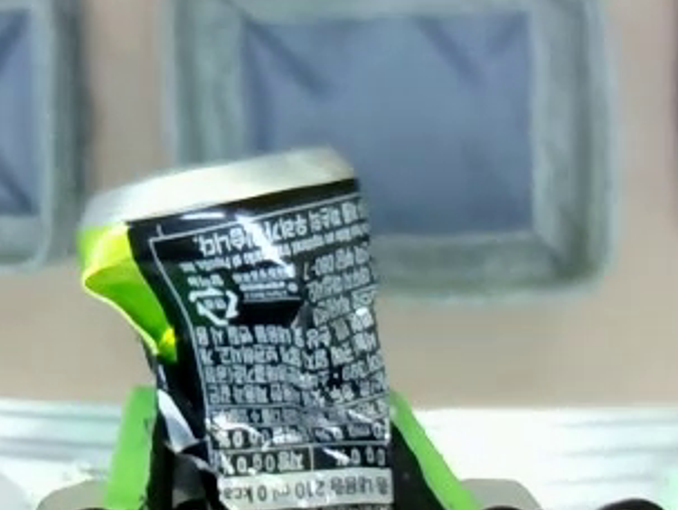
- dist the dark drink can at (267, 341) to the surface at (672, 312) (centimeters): 54.6
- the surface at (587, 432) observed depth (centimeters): 74.6
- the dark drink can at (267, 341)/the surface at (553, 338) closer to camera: dark drink can at (267, 341)
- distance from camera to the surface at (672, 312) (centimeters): 59.7
